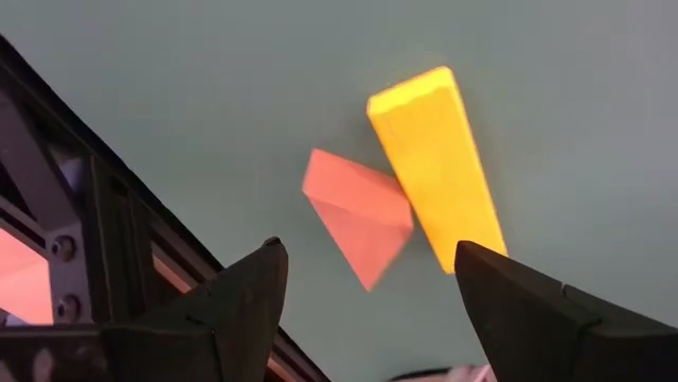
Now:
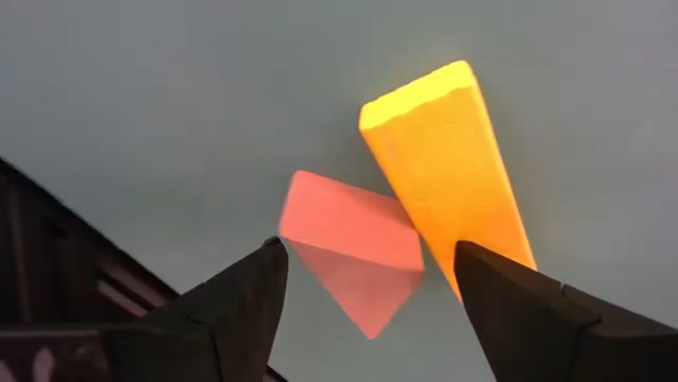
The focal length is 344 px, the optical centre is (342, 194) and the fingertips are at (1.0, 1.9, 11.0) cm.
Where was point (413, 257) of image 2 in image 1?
[405, 218]
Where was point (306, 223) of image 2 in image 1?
[323, 184]
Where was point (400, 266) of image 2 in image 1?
[394, 224]
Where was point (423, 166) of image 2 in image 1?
[416, 148]
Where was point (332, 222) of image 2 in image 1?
[342, 186]
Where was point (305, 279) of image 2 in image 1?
[319, 231]
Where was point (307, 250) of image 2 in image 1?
[323, 207]
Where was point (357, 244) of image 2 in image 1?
[361, 204]
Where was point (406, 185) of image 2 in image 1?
[402, 162]
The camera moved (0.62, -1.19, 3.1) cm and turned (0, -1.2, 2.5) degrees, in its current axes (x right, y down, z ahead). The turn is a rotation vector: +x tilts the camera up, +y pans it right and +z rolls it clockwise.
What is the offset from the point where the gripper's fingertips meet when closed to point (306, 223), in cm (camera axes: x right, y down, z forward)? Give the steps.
Same point in image 1: (323, 184)
Lens distortion: small
Corrected for the turn = (323, 184) rotated by (0, 1.2, -2.5) degrees = (330, 185)
Disparity in y = 185 - 223 = -38 px
Pixels from centre = 185 - 194 = -9 px
Depth = (focal length * move down - pixels from centre * move ahead) / disparity = (344 * (-1.19) - (-9) * 3.1) / (-38) = (-409.36 - (-27.9)) / (-38) = -381.46 / (-38) = 10.0 cm
Right of the camera = (x - centre x) * depth / focal length = (306 - 342) * 10.0 / 344 = -1.0 cm
Down from the camera = (y - centre y) * depth / focal length = (223 - 194) * 10.0 / 344 = 0.8 cm
Offset = (right, down, depth) - fingertips = (-1.0, 0.8, 10.0) - (1.0, 1.9, 11.0) = (-2.0, -1.1, -1.0) cm
Would closing now pinch that exact spot? maybe
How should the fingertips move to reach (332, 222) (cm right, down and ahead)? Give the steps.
Same point in image 1: (342, 186)
Lens distortion: small
Corrected for the turn = (342, 186) rotated by (0, 1.2, -2.5) degrees = (349, 186)
Disparity in y = 186 - 222 = -36 px
Pixels from centre = 186 - 194 = -8 px
Depth = (focal length * move down - pixels from centre * move ahead) / disparity = (344 * (-1.19) - (-8) * 3.1) / (-36) = (-409.36 - (-24.8)) / (-36) = -384.56 / (-36) = 10.7 cm
Right of the camera = (x - centre x) * depth / focal length = (332 - 342) * 10.7 / 344 = -0.3 cm
Down from the camera = (y - centre y) * depth / focal length = (222 - 194) * 10.7 / 344 = 0.9 cm
Offset = (right, down, depth) - fingertips = (-0.3, 0.9, 10.7) - (1.0, 1.9, 11.0) = (-1.3, -1.0, -0.3) cm
Would closing now pinch that exact spot? maybe
